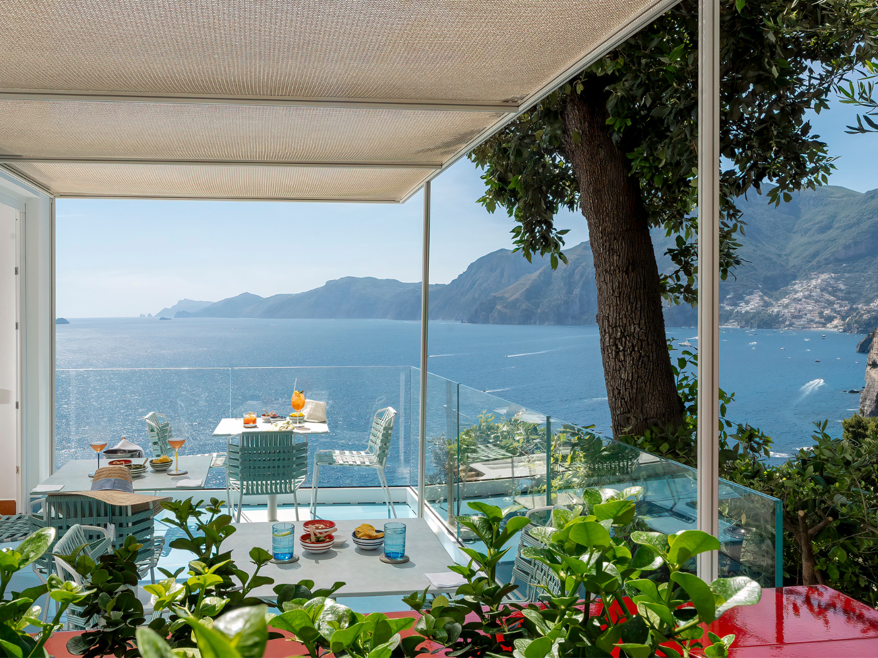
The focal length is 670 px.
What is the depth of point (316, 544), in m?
2.439
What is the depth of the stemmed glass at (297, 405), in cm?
541.6
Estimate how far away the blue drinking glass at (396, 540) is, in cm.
239.5
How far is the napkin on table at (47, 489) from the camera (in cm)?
347.3
